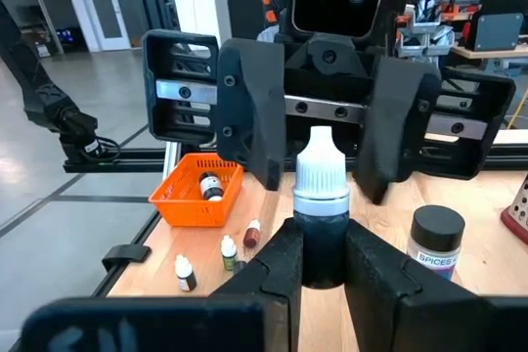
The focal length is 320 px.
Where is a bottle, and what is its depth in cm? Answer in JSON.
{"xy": [320, 190], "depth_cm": 9.5}
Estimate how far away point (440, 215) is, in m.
0.295
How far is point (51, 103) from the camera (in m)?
0.580
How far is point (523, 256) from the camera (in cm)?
39.1
